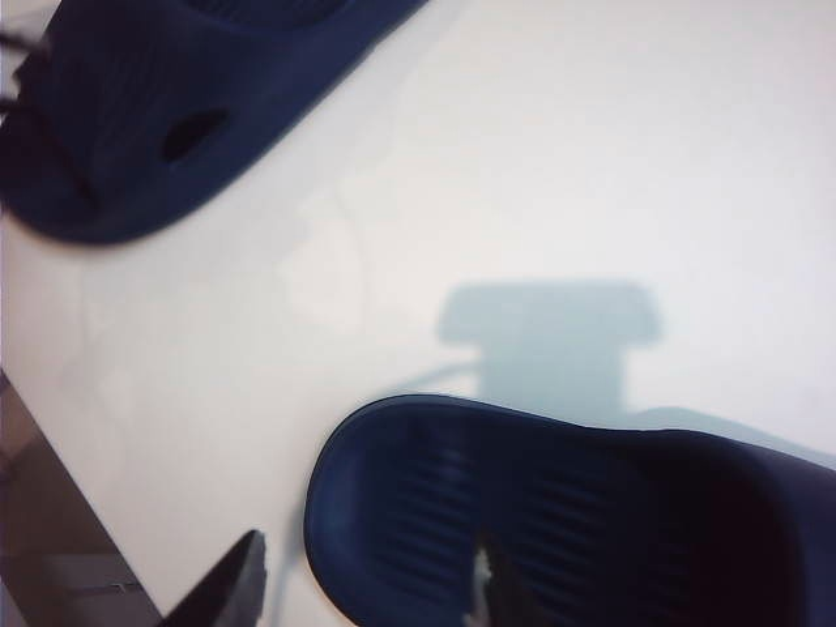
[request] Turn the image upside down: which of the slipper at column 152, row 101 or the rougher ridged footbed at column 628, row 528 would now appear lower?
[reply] The slipper
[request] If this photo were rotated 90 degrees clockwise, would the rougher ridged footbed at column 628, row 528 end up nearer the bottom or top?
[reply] Bottom
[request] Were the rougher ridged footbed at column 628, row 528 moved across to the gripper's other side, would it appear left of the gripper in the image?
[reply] Yes
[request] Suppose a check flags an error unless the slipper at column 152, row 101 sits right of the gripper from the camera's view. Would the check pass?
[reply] No
